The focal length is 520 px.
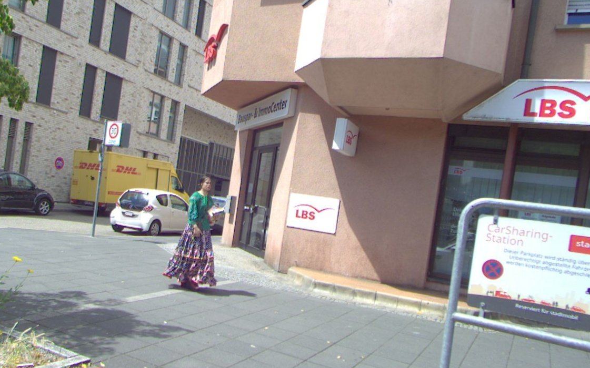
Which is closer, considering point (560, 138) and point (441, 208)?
point (560, 138)

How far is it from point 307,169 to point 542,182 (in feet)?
12.8

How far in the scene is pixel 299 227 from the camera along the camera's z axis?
1003 centimetres

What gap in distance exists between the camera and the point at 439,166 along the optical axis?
9.27 meters

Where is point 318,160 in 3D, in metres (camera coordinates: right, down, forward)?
(0.41, -0.43, 10.02)

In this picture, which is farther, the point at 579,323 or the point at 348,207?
the point at 348,207

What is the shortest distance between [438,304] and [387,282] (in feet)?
4.64

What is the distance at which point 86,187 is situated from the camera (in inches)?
838

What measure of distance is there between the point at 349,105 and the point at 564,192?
12.3 ft

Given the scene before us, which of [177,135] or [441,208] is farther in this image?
[177,135]

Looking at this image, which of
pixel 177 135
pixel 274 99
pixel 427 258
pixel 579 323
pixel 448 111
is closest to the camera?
pixel 579 323

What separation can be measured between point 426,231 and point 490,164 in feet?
5.26

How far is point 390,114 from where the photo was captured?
951 cm

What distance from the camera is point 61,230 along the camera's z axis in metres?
14.8

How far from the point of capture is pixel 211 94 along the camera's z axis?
12291mm

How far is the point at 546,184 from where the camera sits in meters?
8.96

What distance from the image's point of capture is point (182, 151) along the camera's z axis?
1396 inches

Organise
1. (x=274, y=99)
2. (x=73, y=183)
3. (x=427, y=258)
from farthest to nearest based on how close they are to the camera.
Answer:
(x=73, y=183), (x=274, y=99), (x=427, y=258)

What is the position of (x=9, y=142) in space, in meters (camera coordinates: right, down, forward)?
(-12.13, -1.73, 20.82)

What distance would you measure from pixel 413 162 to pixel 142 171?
16246 mm

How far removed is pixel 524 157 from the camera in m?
9.09

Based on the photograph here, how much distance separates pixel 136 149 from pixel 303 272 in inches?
839

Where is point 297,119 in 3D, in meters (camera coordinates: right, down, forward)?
(0.02, -1.21, 10.34)
